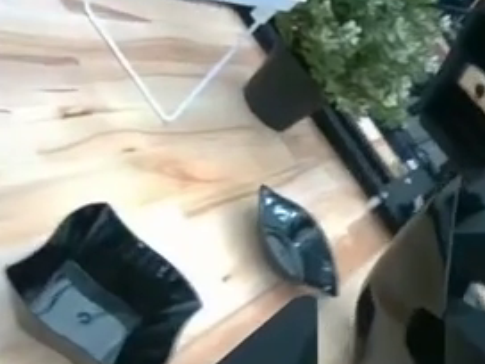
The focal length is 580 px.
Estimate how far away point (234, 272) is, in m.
0.452
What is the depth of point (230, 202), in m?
0.500
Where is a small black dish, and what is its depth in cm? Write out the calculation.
Position in the image: (109, 302)
Opposite edges: (45, 247), (167, 362)
Apparent size = sqrt((167 - 45)^2 + (362 - 247)^2) = 168 px
Real size ≈ 8.9 cm
Distance = focal length * real size / apparent size = 580 * 8.9 / 168 = 30.7 cm
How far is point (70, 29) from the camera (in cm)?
46.7
